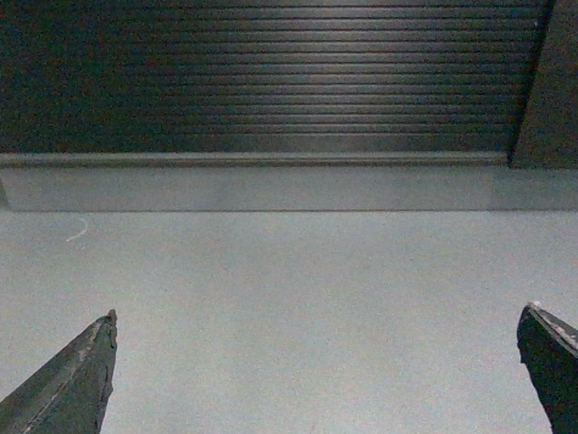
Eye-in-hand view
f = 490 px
Guess how far the checkout at pixel column 233, row 35 is from the lens.
997 mm.
From where this photo was taken, how far away is the point at column 554, row 23?
994 mm.
Please tell me the depth of the point at column 489, row 99 as seen from the camera.
1084 mm.
